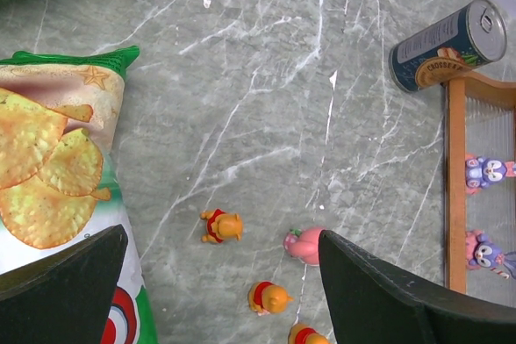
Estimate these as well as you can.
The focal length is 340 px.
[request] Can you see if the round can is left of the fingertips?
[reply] No
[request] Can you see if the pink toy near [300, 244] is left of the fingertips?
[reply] No
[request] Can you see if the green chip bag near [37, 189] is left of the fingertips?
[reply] Yes
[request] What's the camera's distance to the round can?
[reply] Roughly 381 millimetres
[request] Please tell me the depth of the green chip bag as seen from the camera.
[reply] Roughly 203 millimetres
